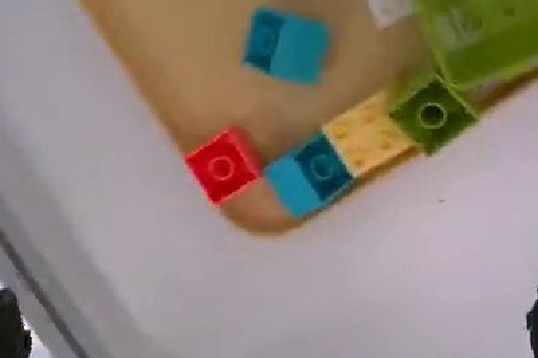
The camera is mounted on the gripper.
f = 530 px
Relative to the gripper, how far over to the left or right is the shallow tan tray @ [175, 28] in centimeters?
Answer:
left by 6.0 cm
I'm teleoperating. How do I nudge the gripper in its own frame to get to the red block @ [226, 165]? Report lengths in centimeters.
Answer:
left by 2.8 cm; down by 7.2 cm; forward by 17.8 cm
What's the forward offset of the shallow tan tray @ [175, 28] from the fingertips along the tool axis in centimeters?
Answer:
22.8 cm
